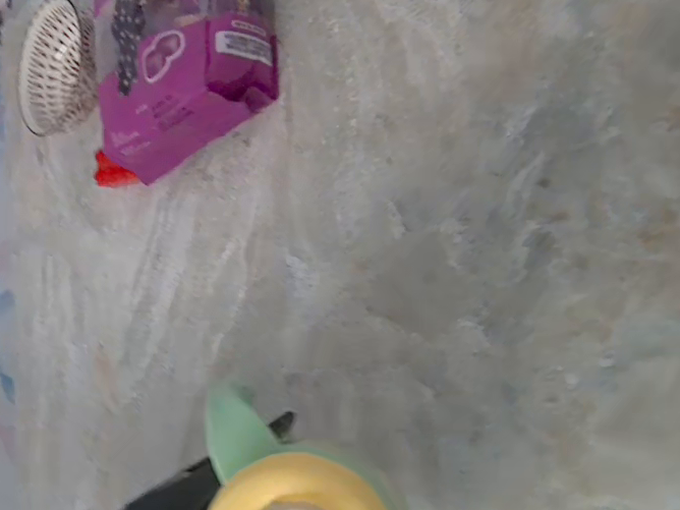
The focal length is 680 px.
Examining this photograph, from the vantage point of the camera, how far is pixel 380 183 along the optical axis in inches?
17.45

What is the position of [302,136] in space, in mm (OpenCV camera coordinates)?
(-30, -74, 483)

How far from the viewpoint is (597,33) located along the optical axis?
1.238 feet

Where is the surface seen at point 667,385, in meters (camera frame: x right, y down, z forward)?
(0.134, 0.055, 0.348)

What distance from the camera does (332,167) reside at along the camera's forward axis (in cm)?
46.5

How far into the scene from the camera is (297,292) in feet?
1.561

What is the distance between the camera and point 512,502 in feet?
1.252

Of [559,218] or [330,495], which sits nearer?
[330,495]

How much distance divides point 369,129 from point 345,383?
0.147 meters

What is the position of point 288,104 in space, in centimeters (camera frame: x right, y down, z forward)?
(-4.0, -9.6, 49.0)

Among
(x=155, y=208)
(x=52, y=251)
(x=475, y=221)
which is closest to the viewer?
(x=475, y=221)

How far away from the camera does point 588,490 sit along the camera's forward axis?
1.188 feet

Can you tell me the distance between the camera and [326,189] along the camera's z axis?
0.468 m

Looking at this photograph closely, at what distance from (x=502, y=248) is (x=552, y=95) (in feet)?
0.237

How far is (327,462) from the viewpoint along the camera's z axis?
0.202 m

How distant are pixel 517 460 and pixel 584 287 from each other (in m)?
0.086

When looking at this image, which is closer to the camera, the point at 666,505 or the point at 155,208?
the point at 666,505

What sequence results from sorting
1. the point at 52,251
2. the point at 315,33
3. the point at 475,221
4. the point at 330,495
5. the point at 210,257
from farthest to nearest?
the point at 52,251, the point at 210,257, the point at 315,33, the point at 475,221, the point at 330,495

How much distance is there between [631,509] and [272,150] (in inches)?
11.40

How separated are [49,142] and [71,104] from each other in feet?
0.379

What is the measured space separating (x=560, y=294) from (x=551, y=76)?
100 mm

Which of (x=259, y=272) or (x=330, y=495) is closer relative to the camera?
(x=330, y=495)

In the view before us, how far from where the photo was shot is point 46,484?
27.10 inches
